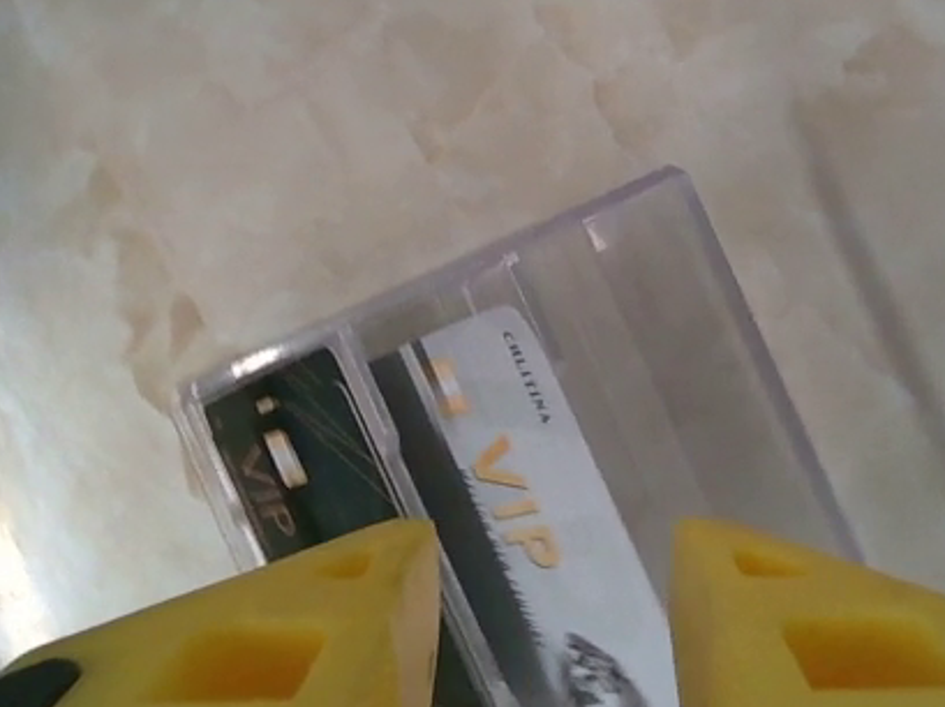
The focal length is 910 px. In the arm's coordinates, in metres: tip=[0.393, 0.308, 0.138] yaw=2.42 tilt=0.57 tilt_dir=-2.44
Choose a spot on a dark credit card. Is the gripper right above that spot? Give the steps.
Dark credit card: at (287, 456)
Going straight down, the gripper lands at: (513, 459)
Gap right in the image ≈ -0.045 m
Gap up in the image ≈ -0.002 m
Image right, in the arm's axes = (cos(yaw), sin(yaw)) = (cos(2.42), sin(2.42)) = (-0.751, 0.661)
Image up, in the arm's axes = (-sin(yaw), cos(yaw)) = (-0.661, -0.751)
Move = gap right × image right + gap up × image up = -0.045 × (-0.751, 0.661) + (-0.002) × (-0.661, -0.751) = (0.035, -0.028) m
Target = tip + move = (0.393, 0.308) + (0.035, -0.028) = (0.428, 0.280) m
Distance to move = √(0.035² + (-0.028)²) = 0.045 m
Lined up (within 0.02 m)? 0.045 ≥ 0.02, so no
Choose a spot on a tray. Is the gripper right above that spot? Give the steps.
Tray: at (712, 283)
Going straight down, the gripper lands at: (513, 459)
Gap right in the image ≈ 0.052 m
Gap up in the image ≈ 0.035 m
Image right, in the arm's axes = (cos(yaw), sin(yaw)) = (cos(2.42), sin(2.42)) = (-0.751, 0.661)
Image up, in the arm's axes = (-sin(yaw), cos(yaw)) = (-0.661, -0.751)
Move = gap right × image right + gap up × image up = 0.052 × (-0.751, 0.661) + 0.035 × (-0.661, -0.751) = (-0.062, 0.008) m
Target = tip + move = (0.393, 0.308) + (-0.062, 0.008) = (0.331, 0.316) m
Distance to move = √((-0.062)² + 0.008²) = 0.063 m
Lined up (within 0.02 m)? 0.063 ≥ 0.02, so no
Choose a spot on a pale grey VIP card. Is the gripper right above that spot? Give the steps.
Pale grey VIP card: at (530, 514)
Going straight down, the gripper lands at: (513, 459)
Gap right in the image ≈ 0.004 m
Gap up in the image ≈ -0.010 m
Image right, in the arm's axes = (cos(yaw), sin(yaw)) = (cos(2.42), sin(2.42)) = (-0.751, 0.661)
Image up, in the arm's axes = (-sin(yaw), cos(yaw)) = (-0.661, -0.751)
Move = gap right × image right + gap up × image up = 0.004 × (-0.751, 0.661) + (-0.010) × (-0.661, -0.751) = (0.004, 0.010) m
Target = tip + move = (0.393, 0.308) + (0.004, 0.010) = (0.397, 0.318) m
Distance to move = √(0.004² + 0.010²) = 0.011 m
Lined up (within 0.02 m)? 0.011 < 0.02, so yes
